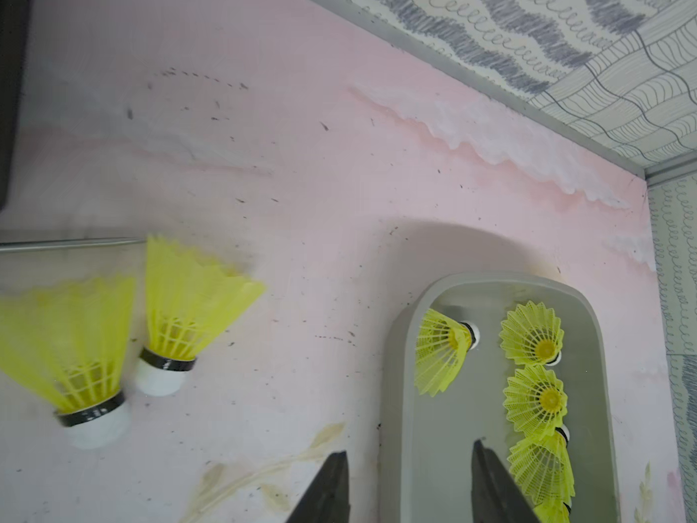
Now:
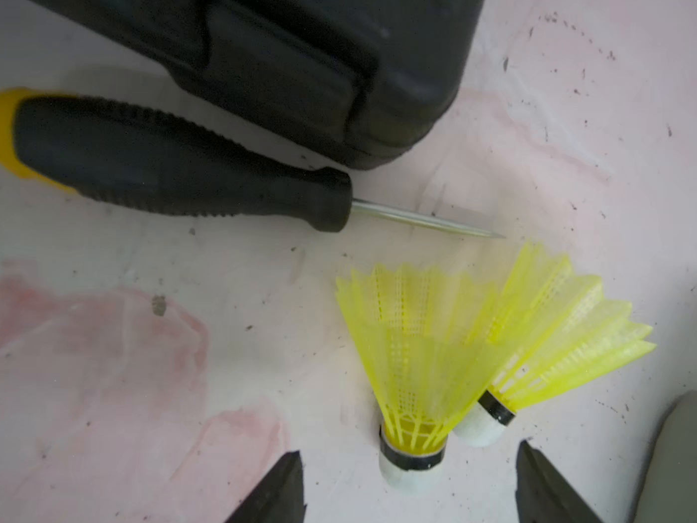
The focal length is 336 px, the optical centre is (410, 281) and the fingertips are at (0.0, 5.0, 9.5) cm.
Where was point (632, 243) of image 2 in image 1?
[313, 214]
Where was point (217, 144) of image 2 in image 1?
out of view
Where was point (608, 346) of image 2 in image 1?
[224, 296]
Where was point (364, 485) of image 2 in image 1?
[74, 458]
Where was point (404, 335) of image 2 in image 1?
[51, 334]
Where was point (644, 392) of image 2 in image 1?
[366, 318]
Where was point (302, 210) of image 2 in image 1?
out of view
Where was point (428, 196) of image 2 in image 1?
[76, 225]
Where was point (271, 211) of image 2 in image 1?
out of view
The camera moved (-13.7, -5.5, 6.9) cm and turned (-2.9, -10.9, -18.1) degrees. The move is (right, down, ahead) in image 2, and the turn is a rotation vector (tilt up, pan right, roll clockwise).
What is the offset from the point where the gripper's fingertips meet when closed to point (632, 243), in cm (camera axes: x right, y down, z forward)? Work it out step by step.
In image 1: (313, 214)
Lens distortion: small
Corrected for the turn = (313, 214) rotated by (2.9, 10.9, 18.1) degrees = (405, 182)
Disparity in x = 405 - 632 = -227 px
Pixels from centre = 405 - 410 = -5 px
Depth = (focal length * move right - pixels from centre * move ahead) / disparity = (336 * (-13.7) - (-5) * 6.9) / (-227) = (-4603.2 - (-34.5)) / (-227) = -4568.7 / (-227) = 20.1 cm
Right of the camera ~ 13.3 cm
Down from the camera ~ -2.1 cm
Offset = (right, down, depth) - fingertips = (13.3, -2.1, 20.1) - (0.0, 5.0, 9.5) = (13.3, -7.1, 10.6) cm
If I closed now, would that point be between the fingertips? no
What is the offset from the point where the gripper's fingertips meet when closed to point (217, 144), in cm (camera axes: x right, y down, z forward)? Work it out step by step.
In image 1: out of view, so can't triangulate
Estimated depth ~ 9.5 cm
Right of the camera ~ -5.5 cm
Down from the camera ~ -3.6 cm
Offset = (right, down, depth) - fingertips = (-5.5, -3.6, 9.5) - (0.0, 5.0, 9.5) = (-5.5, -8.6, 0.0) cm
If I closed now, would that point be between the fingertips? no
